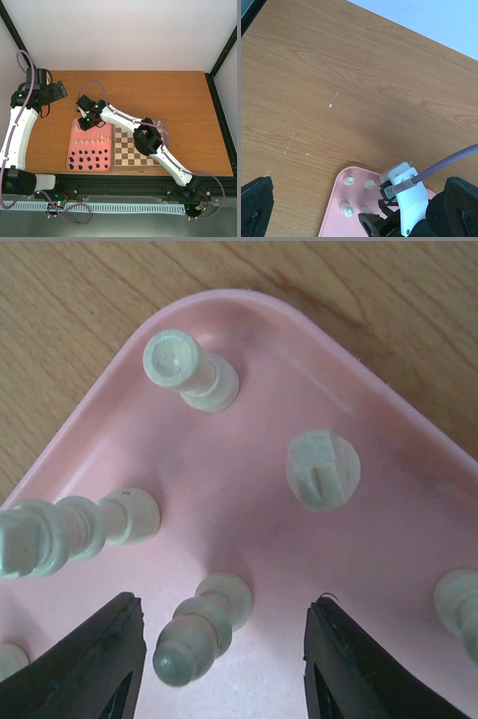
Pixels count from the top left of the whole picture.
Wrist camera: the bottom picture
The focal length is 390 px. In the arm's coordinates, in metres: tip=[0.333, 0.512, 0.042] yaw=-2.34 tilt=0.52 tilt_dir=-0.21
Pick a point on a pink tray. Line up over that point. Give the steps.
Pink tray: at (233, 500)
Going straight down, the gripper lands at: (228, 617)
Error right in the picture ≈ -0.005 m
Error up in the picture ≈ 0.028 m
Picture right, in the arm's axes = (cos(yaw), sin(yaw)) = (cos(-2.34), sin(-2.34)) = (-0.696, -0.718)
Picture up, in the arm's axes = (-sin(yaw), cos(yaw)) = (0.718, -0.696)
Move = error right × picture right + error up × picture up = -0.005 × (-0.696, -0.718) + 0.028 × (0.718, -0.696) = (0.024, -0.016) m
Goal = tip + move = (0.333, 0.512) + (0.024, -0.016) = (0.357, 0.496) m
Length of the move = √(0.024² + (-0.016)²) = 0.029 m
Lined up to begin with (within 0.02 m)? 0.029 ≥ 0.02, so no
